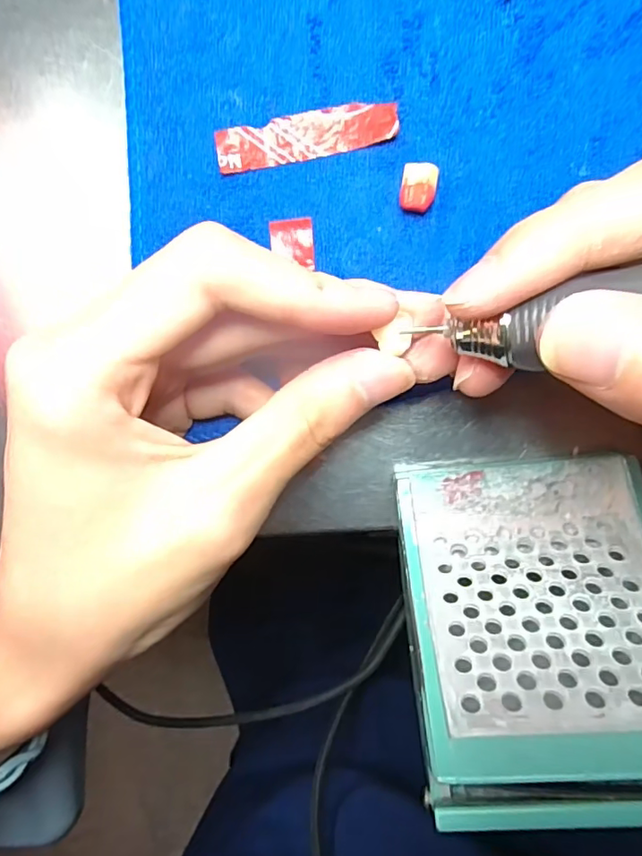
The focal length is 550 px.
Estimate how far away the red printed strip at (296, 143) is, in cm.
17.7
